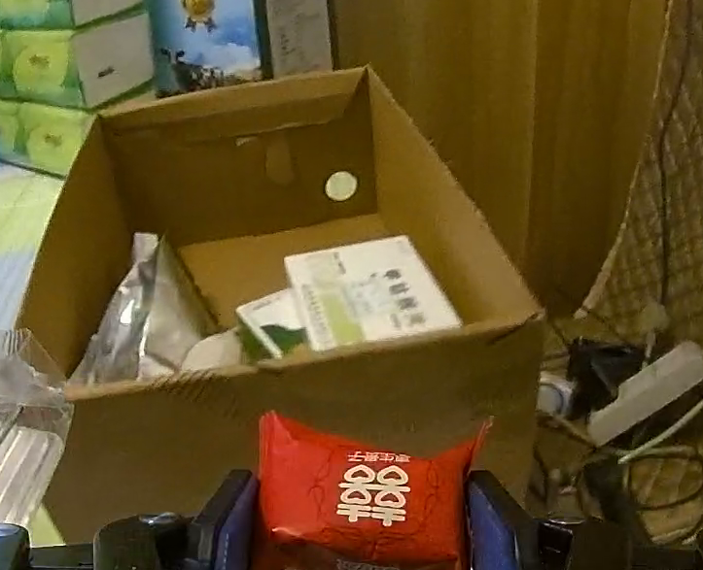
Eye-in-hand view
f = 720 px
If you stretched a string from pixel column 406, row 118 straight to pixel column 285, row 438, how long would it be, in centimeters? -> Roughly 33.3 cm.
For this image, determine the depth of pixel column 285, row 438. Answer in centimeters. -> That's 13.9 cm.
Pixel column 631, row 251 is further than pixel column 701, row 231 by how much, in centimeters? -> It's 14.3 cm deeper.
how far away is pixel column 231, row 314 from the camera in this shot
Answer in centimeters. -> Pixel column 231, row 314 sits about 51.2 cm away.
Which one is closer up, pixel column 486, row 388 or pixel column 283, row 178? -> Pixel column 486, row 388 is closer.
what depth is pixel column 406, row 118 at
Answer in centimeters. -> That's 44.1 cm.
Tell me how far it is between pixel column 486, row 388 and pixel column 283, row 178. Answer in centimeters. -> ~33.6 cm
